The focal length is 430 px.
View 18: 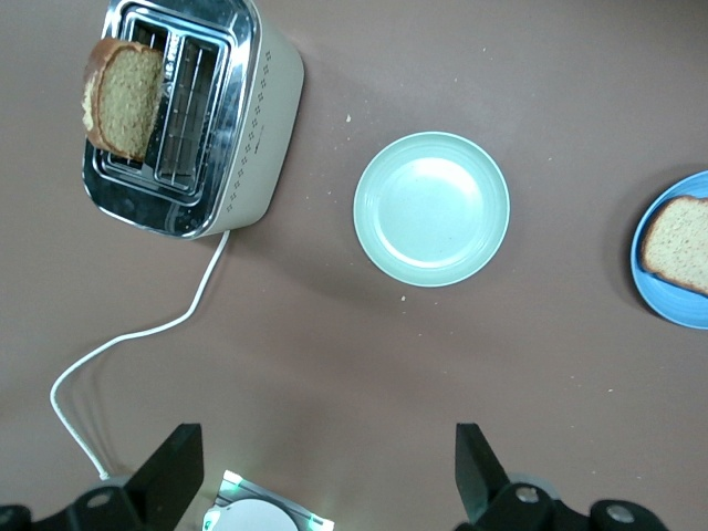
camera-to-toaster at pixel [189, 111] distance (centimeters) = 43.2
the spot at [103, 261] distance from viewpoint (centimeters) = 65.4
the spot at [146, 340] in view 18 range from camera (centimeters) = 67.1
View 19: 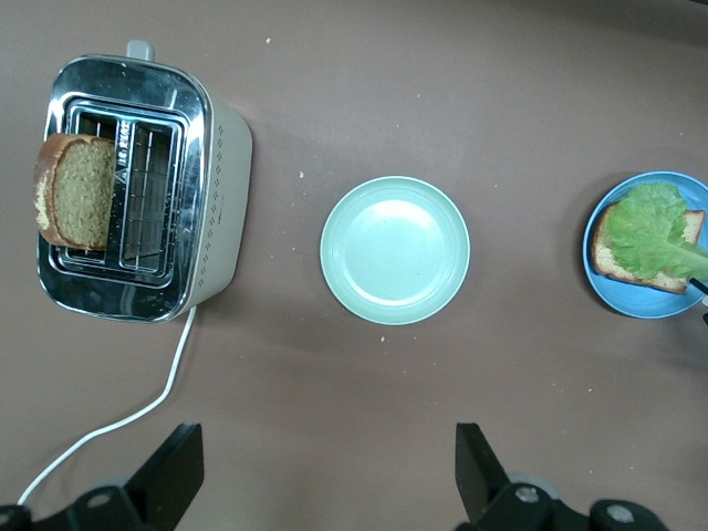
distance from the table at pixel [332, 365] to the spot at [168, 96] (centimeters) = 39.4
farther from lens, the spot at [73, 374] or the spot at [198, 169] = spot at [73, 374]
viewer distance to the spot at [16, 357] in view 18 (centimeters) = 71.2
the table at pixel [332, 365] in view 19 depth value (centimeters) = 61.3
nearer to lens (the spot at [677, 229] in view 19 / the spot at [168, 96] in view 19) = spot at [168, 96] in view 19
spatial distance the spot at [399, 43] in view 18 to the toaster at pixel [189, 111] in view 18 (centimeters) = 27.7
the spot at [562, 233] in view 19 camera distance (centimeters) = 59.1
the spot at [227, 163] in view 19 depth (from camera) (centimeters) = 46.2
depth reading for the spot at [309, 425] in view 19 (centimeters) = 62.4
